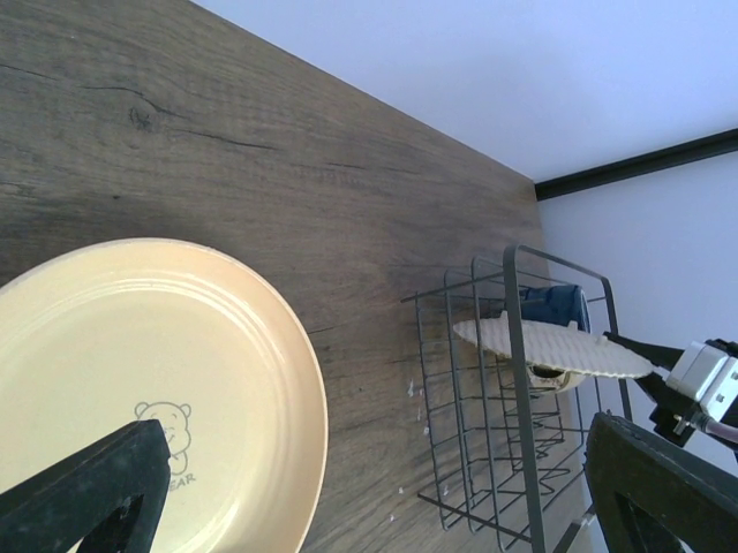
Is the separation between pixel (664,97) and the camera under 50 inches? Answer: Yep.
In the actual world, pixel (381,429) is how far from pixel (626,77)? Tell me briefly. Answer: Roughly 17.6 inches in a straight line.
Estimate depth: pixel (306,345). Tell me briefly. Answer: Approximately 11.2 inches.
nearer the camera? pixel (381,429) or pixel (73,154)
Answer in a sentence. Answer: Pretty sure it's pixel (73,154).
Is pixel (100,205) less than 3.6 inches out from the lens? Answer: Nope.
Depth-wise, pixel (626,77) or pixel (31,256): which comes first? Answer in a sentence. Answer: Pretty sure it's pixel (31,256).
